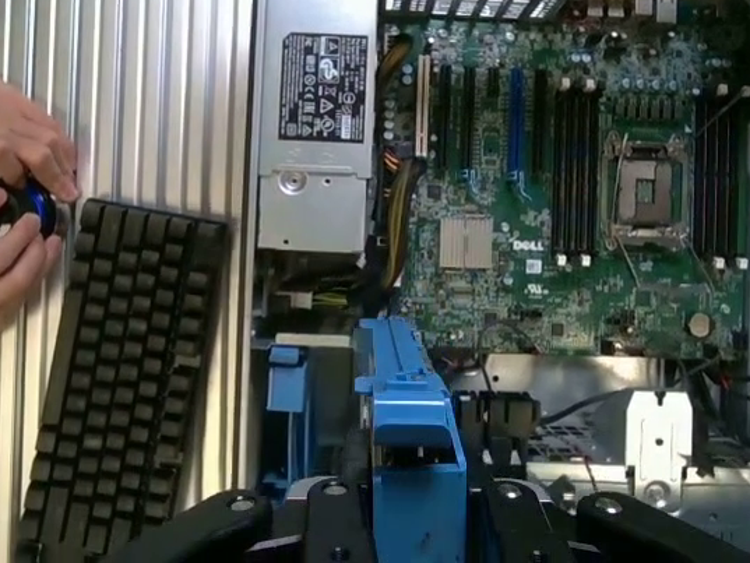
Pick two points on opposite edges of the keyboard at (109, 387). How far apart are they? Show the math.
True span ≈ 12.2 cm
Opposite edges: (50, 376), (193, 404)
Span in the image = √((193 − 50)² + (404 − 376)²) = 146 px
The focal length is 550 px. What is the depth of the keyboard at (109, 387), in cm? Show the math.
Depth = focal length × true span / span in the image = 550 × 12.2 / 146 = 46.0 cm
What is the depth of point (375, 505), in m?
0.103
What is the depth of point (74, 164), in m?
0.489
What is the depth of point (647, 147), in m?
0.477
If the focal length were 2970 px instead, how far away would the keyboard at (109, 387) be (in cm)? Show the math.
Depth = focal length × true span / span in the image = 2970 × 12.2 / 146 = 248.2 cm
